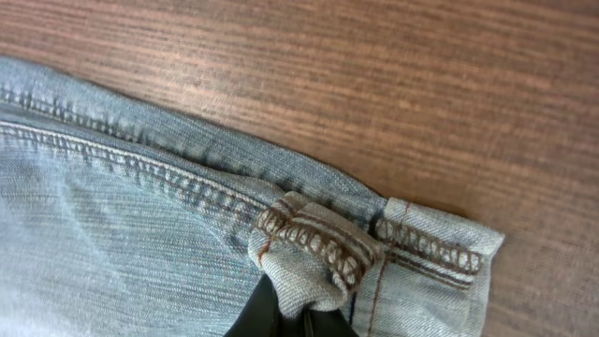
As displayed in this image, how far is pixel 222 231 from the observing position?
11.4 centimetres

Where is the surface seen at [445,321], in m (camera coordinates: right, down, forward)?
(0.048, 0.050, 0.098)

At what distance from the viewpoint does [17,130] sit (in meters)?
0.137

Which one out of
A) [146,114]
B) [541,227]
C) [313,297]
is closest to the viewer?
[313,297]

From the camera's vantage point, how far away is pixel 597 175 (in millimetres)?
89

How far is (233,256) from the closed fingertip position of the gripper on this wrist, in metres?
0.031

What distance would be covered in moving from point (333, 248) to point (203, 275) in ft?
0.200

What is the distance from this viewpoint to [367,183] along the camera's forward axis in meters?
0.107

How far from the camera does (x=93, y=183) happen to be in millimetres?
129

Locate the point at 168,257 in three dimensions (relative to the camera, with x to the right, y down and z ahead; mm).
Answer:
(-52, 37, 122)

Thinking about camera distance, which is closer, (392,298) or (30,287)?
(392,298)

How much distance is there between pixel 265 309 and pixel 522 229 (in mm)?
84

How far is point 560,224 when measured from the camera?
92 millimetres

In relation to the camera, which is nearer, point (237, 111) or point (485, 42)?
point (485, 42)

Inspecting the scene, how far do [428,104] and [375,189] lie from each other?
0.033m

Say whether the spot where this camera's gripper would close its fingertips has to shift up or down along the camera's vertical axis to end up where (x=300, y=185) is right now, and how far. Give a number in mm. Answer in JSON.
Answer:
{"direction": "up", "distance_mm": 28}

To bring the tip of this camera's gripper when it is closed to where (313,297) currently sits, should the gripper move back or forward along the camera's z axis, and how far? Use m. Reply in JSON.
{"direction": "back", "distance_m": 0.025}

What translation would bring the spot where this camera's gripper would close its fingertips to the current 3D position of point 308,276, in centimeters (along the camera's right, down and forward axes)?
(0.3, -0.7, -1.7)

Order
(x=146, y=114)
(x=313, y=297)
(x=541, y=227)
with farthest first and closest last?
(x=146, y=114) → (x=541, y=227) → (x=313, y=297)

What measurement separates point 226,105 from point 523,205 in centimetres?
10.8

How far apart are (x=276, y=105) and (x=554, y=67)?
0.089 m

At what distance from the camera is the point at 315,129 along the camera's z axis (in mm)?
111

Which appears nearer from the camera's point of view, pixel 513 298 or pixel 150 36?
pixel 513 298

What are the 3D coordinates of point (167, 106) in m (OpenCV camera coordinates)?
(-0.054, -0.025, 0.126)

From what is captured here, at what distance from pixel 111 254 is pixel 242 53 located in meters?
0.100

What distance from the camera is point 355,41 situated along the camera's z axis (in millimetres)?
106

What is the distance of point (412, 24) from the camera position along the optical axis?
0.330 feet
